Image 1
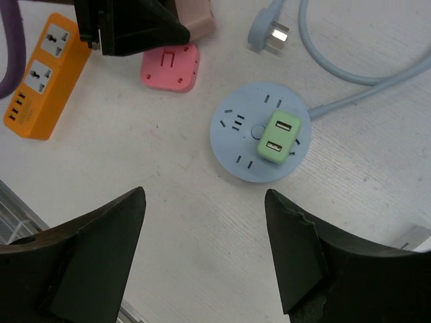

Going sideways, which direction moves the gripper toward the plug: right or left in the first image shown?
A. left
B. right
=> B.
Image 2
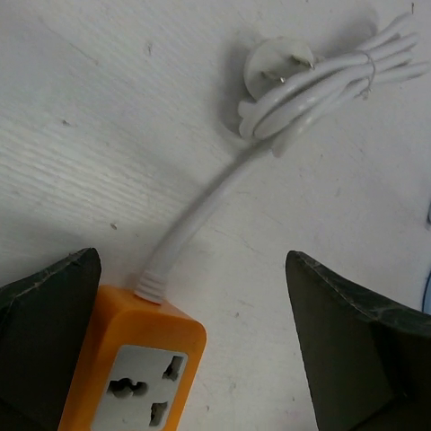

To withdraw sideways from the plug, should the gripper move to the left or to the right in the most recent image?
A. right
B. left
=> A.
